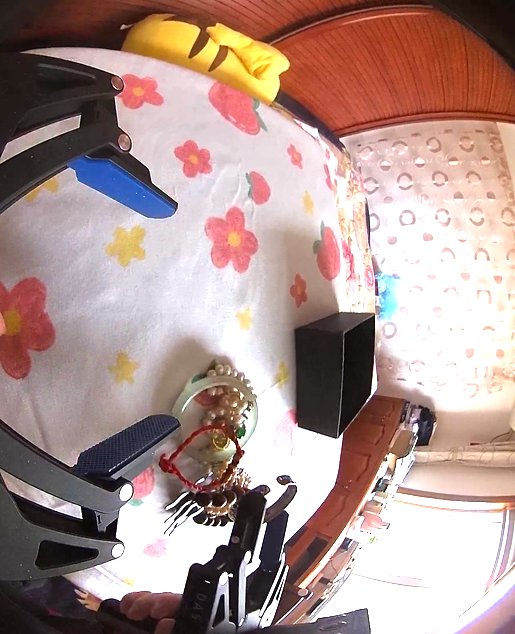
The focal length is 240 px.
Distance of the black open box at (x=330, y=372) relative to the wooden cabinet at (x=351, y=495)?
1453 mm

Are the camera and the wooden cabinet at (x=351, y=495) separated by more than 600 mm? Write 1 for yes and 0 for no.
1

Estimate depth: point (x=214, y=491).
164 mm

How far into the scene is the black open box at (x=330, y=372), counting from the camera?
235 mm

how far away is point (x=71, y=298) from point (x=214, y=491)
179 mm

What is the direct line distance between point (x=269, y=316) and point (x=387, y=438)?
1907 mm

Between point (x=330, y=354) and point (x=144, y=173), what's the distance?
221 mm

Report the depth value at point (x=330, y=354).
233 mm

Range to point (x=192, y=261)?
168 mm

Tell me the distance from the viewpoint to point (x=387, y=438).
1488 mm

